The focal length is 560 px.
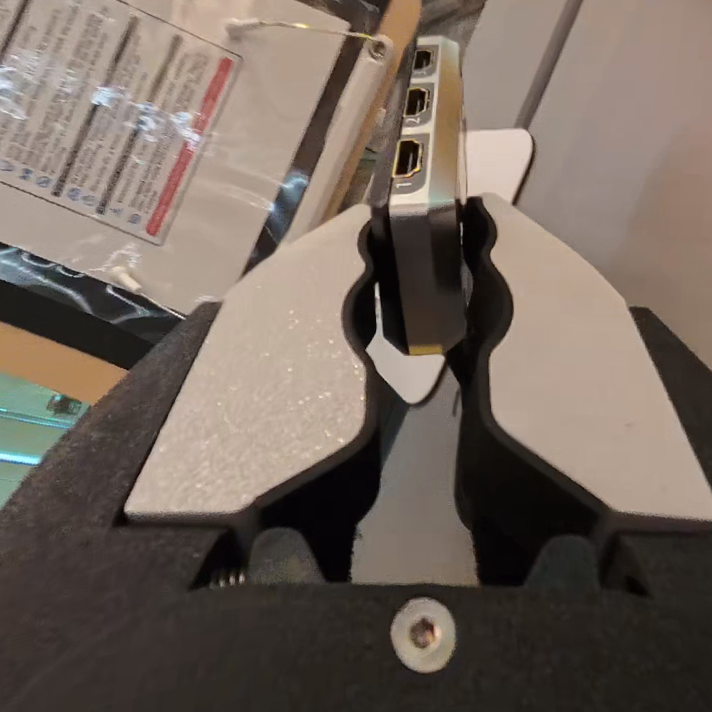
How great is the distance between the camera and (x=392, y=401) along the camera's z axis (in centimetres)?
46.2

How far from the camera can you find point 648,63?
0.950ft

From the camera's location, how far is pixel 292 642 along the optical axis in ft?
0.18

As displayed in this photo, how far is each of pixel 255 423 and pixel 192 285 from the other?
0.961 ft

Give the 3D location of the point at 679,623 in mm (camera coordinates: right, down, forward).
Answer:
(30, 24, 53)

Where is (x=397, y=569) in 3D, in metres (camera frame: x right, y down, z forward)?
(0.032, 0.133, 0.398)

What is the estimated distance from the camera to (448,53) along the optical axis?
138 millimetres

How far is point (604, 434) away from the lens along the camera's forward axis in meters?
0.07

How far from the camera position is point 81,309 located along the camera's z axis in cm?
36.2

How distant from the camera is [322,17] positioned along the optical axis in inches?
12.36

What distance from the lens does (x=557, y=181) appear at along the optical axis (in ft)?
1.13

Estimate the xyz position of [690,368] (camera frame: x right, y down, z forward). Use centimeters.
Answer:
(5.0, 0.2, 7.8)

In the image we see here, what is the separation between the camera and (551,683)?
0.05 m
